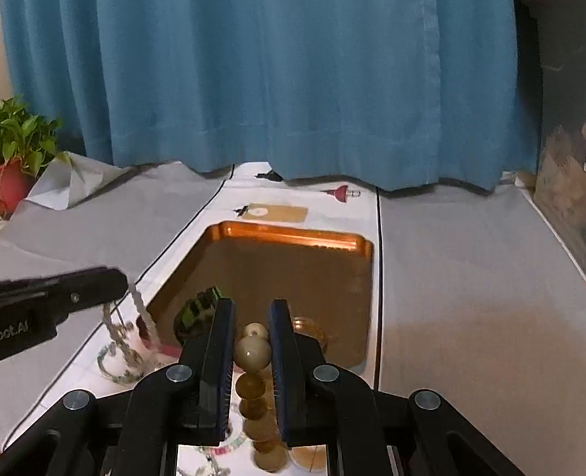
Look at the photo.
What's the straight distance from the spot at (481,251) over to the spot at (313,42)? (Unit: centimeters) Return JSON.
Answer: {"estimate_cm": 44.0}
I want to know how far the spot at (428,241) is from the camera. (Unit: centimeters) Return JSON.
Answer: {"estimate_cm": 48.6}
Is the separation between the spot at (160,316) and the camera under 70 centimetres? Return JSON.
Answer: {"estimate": true}
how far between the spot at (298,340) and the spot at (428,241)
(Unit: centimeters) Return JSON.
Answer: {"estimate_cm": 44.4}
